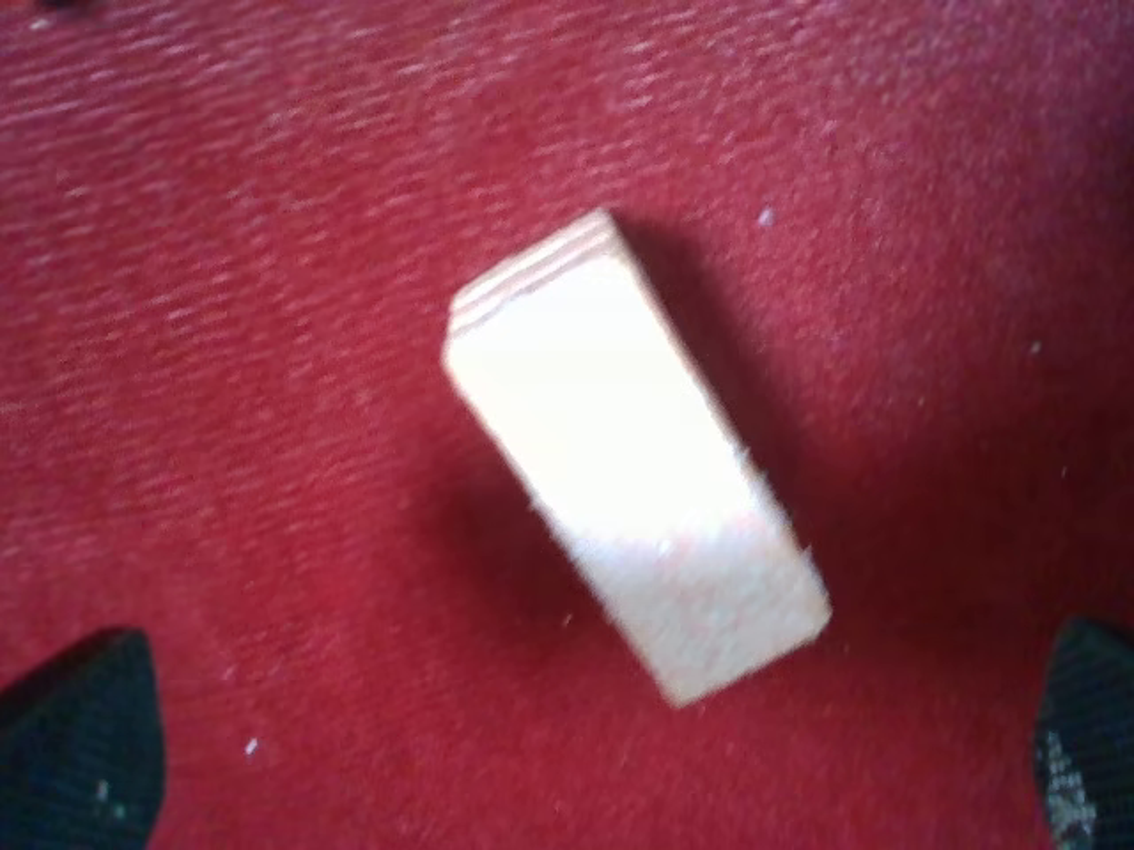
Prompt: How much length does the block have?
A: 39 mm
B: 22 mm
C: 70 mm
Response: C

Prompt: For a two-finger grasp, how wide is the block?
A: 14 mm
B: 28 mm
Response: B

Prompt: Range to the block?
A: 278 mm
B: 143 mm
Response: B

